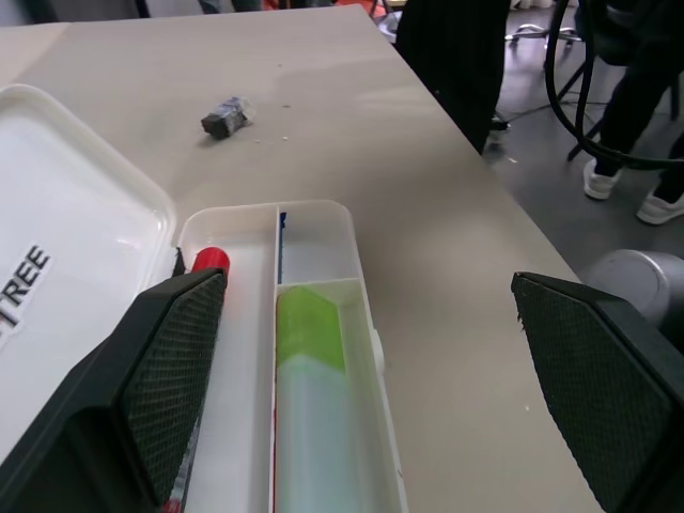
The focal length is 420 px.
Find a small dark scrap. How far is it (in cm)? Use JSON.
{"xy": [223, 115], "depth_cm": 31.7}
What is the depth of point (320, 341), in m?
0.177
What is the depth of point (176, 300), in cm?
7.5
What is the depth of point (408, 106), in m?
0.368
